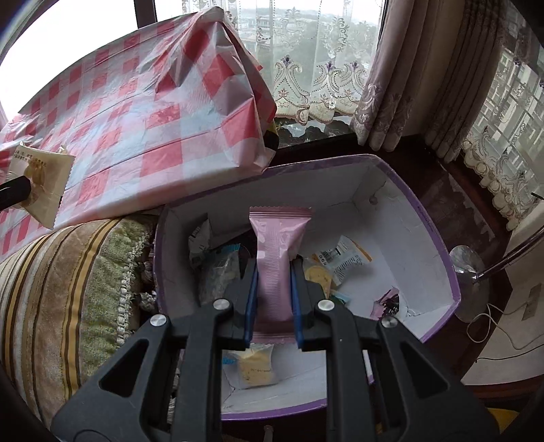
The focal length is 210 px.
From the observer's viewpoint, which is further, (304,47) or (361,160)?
(304,47)

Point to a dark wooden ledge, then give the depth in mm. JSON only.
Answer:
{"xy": [442, 190], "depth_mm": 1149}

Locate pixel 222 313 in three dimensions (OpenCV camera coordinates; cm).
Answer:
(-2.1, 4.0, 7.3)

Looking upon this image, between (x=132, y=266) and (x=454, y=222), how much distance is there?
1.569m

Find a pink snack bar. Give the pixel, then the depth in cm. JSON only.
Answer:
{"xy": [277, 258], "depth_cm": 11.2}

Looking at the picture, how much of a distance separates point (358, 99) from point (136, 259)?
1.242 m

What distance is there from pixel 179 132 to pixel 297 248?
233mm

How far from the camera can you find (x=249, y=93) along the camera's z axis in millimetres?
243

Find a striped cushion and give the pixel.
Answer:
(61, 282)

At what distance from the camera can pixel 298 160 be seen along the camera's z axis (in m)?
1.121

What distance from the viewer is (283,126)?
111.6 cm

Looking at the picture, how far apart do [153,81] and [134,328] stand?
47.2 centimetres

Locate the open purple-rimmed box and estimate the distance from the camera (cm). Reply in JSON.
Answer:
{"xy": [439, 238], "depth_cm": 20.3}

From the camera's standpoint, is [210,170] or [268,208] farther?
[210,170]

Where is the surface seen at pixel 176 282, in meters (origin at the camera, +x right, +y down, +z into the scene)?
(-0.114, 0.082, 0.213)

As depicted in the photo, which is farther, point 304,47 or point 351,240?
point 304,47

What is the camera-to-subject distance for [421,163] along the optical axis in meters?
1.252

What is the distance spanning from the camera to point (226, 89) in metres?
0.246

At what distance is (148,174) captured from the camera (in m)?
0.208

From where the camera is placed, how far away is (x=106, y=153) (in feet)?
0.774

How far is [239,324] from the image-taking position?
0.238 ft
